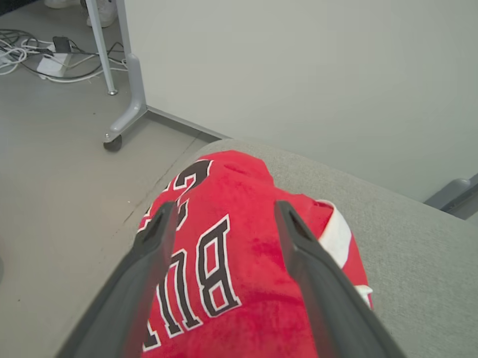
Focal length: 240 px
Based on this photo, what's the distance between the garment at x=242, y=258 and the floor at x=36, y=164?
819 millimetres
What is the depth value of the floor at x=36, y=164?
697 millimetres
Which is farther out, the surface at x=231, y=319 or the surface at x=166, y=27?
the surface at x=166, y=27
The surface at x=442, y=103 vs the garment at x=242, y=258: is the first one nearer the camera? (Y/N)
N
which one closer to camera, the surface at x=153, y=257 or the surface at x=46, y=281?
the surface at x=153, y=257
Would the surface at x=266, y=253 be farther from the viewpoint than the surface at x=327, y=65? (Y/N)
N
